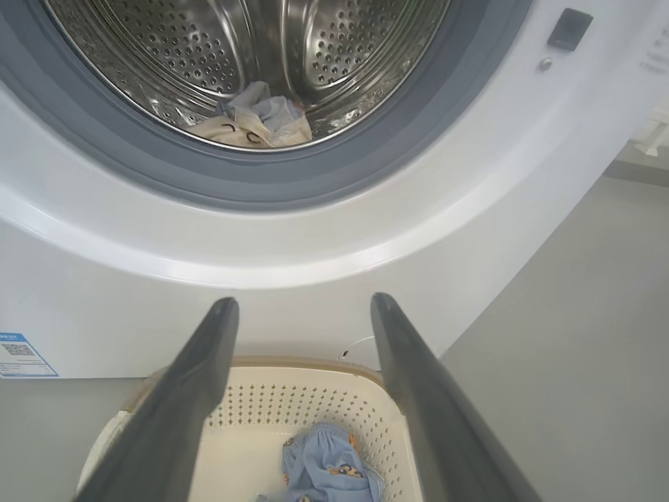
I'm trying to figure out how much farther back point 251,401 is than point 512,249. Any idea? Roughly 5.9 centimeters.
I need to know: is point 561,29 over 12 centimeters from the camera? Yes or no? yes
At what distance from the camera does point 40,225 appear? Roughly 24.3 centimeters.
